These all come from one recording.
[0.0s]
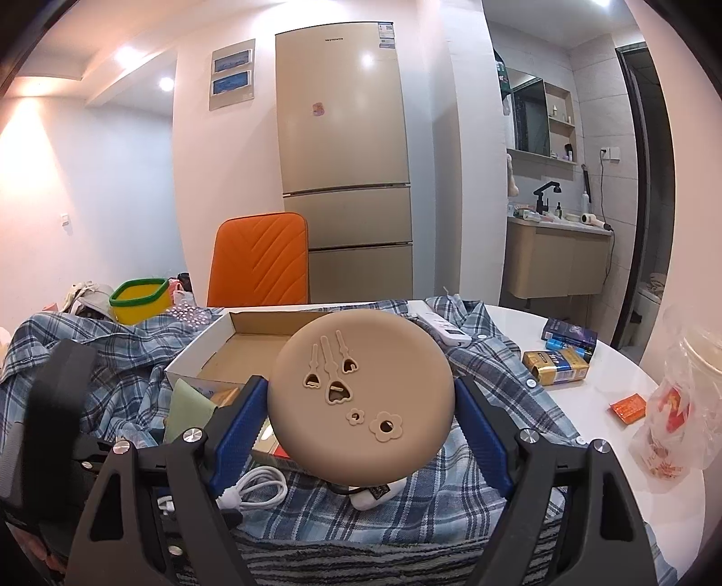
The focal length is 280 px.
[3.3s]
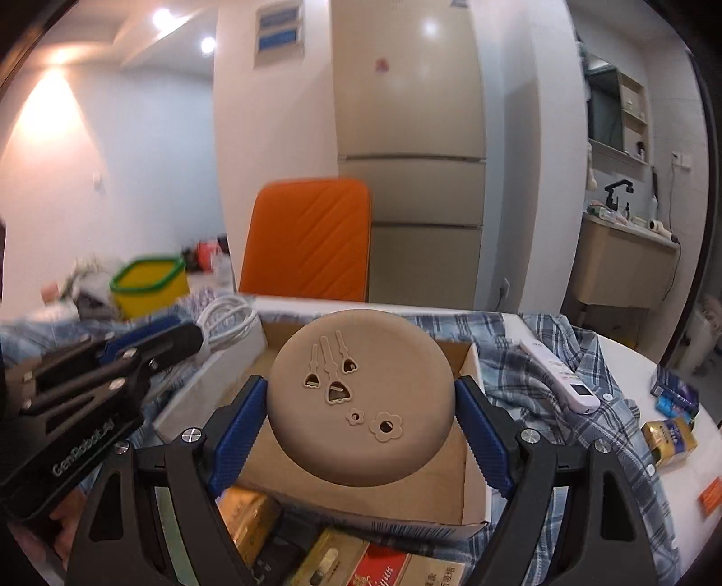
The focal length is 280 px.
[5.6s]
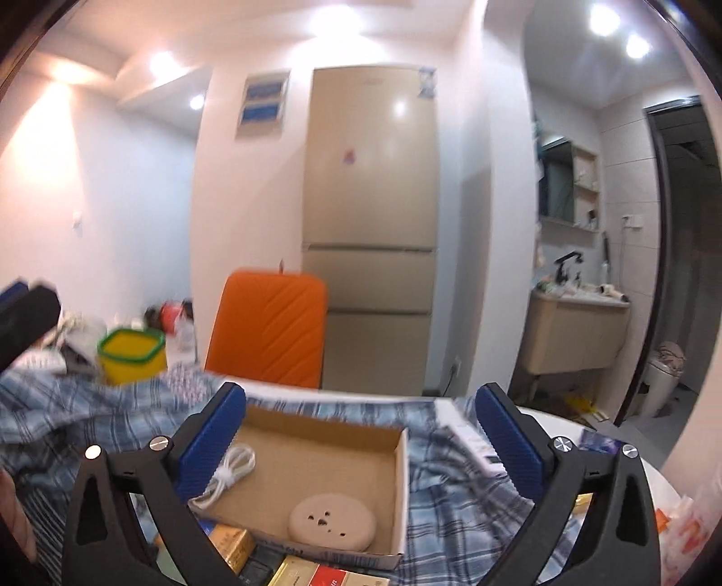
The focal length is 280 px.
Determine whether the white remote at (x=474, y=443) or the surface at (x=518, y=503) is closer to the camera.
surface at (x=518, y=503)
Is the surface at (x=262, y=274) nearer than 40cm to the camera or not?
No
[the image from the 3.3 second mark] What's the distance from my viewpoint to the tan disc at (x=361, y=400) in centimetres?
10.5
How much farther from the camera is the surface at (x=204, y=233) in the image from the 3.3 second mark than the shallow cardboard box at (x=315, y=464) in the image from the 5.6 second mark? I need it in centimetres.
259.8
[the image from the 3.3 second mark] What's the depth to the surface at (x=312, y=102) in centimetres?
120.4
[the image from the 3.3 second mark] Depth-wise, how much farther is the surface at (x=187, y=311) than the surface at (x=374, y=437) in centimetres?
25.6
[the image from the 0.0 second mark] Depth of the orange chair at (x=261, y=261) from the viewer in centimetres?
73.2
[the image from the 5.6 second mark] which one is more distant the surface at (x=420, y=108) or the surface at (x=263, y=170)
surface at (x=263, y=170)
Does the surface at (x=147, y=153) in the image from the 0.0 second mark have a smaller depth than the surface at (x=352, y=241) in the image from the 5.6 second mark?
No
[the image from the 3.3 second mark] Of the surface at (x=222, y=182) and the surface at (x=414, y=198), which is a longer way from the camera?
surface at (x=222, y=182)
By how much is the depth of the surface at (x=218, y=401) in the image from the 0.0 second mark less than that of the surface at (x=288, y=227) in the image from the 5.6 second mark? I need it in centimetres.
130.6
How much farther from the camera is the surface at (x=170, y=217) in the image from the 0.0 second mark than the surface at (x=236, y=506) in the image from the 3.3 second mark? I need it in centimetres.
264.2
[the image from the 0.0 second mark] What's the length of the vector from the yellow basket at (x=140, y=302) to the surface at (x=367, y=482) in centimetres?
53.8
